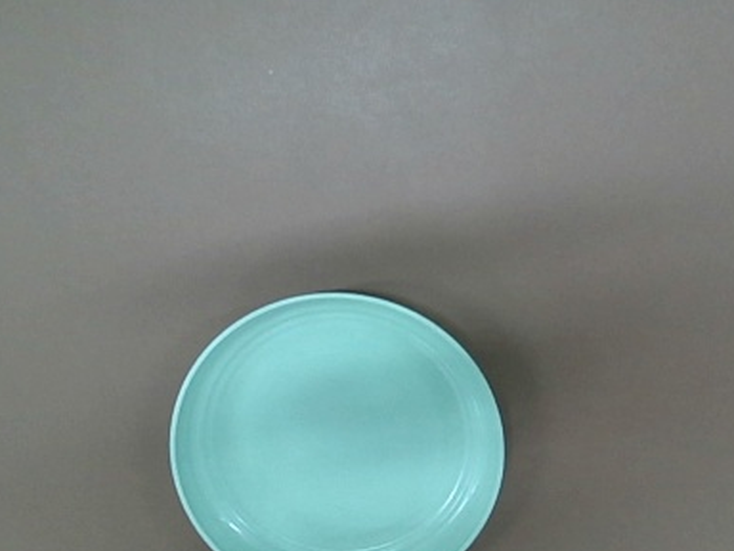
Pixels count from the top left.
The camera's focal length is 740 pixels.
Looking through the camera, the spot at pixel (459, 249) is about 440 millimeters away.
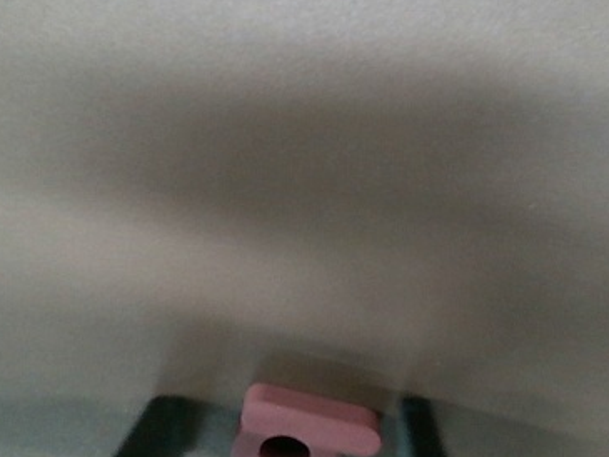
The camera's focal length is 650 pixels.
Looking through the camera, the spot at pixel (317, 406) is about 151 millimeters away.
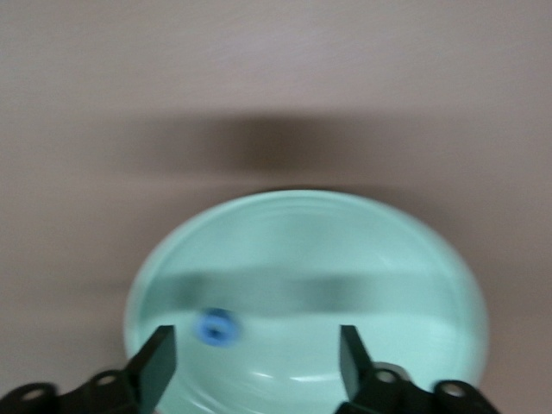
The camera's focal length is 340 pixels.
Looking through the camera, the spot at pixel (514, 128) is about 176 millimeters away.
